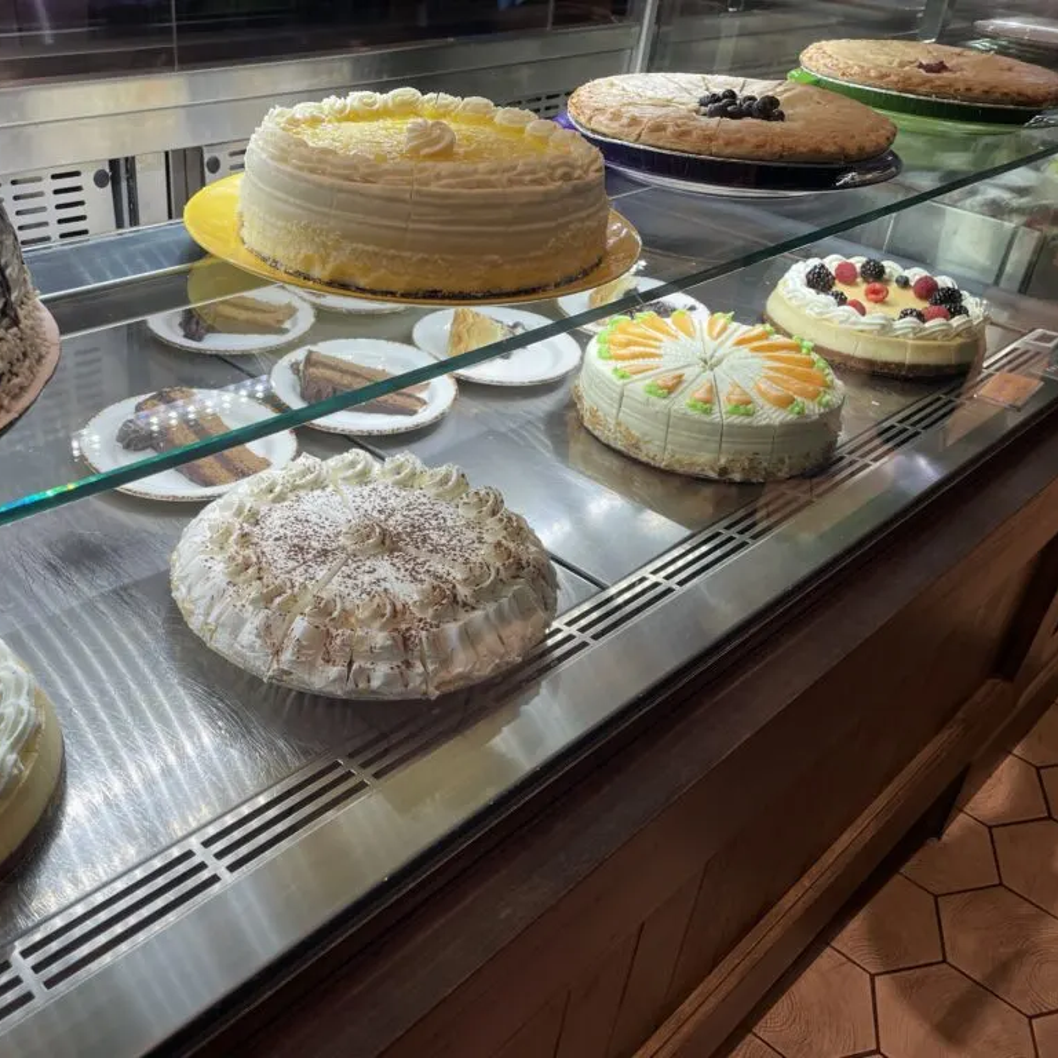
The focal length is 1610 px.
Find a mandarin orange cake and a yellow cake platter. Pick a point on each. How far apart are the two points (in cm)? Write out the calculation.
Mandarin orange cake: pixel (423, 194), depth ≈ 103.5 cm
Yellow cake platter: pixel (229, 245), depth ≈ 110.7 cm
Offset across the image ≈ 13.5 cm
Depth offset = 110.7 − 103.5 = 7.2 cm
Total distance = √(offset across the image² + depth offset²) = √(13.5² + 7.2²) = 15.3 cm
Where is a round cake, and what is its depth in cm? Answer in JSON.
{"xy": [364, 579], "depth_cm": 122.2}
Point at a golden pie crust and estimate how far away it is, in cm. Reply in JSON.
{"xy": [725, 135], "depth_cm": 126.1}
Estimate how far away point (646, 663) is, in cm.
127.4
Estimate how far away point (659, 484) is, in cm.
152.9
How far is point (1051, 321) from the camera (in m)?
1.887
